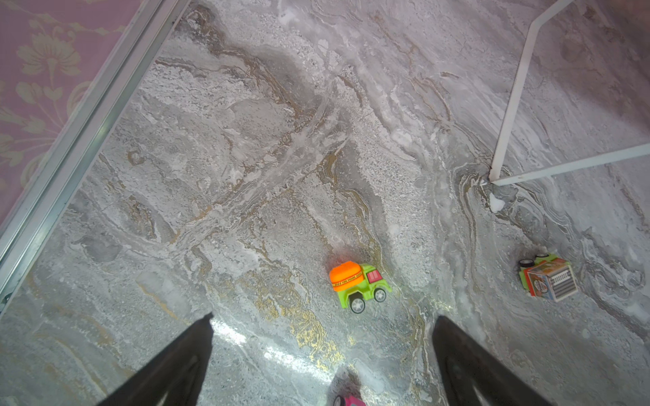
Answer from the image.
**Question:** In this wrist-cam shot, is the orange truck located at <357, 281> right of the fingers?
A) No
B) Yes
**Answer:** B

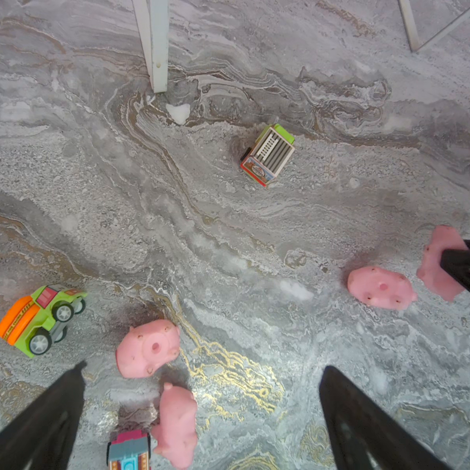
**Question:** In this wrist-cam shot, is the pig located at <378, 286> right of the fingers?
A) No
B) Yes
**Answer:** B

